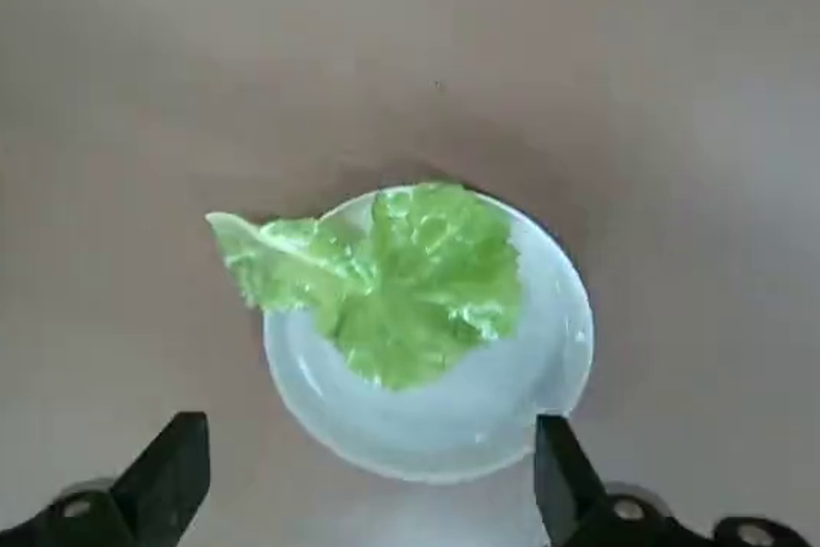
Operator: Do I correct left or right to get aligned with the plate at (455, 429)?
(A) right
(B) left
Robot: A
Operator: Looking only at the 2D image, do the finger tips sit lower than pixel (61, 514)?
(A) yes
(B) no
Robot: B
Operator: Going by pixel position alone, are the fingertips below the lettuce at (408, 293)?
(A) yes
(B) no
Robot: A
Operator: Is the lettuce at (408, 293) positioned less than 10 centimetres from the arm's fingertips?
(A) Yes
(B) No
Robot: B
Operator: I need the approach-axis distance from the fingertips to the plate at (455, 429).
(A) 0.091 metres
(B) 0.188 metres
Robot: B
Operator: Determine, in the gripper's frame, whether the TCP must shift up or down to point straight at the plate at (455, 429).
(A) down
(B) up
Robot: A
